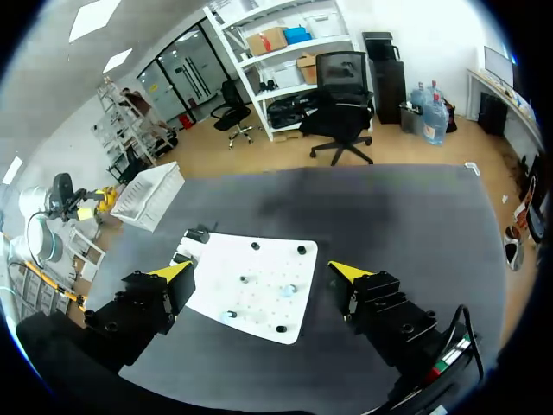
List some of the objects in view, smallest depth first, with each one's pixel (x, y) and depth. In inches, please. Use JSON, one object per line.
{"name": "white pegboard", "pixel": [259, 287], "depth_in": 10.0}
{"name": "white plastic basket", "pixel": [166, 173], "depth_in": 20.2}
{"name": "cardboard box", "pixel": [307, 63], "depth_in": 47.4}
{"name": "black office chair", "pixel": [346, 109], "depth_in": 48.9}
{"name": "white metal shelf", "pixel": [279, 92], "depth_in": 60.9}
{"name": "black bag", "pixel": [286, 111], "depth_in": 70.8}
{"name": "cardboard box", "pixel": [291, 134], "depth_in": 77.1}
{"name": "black office chair", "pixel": [237, 111], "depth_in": 84.8}

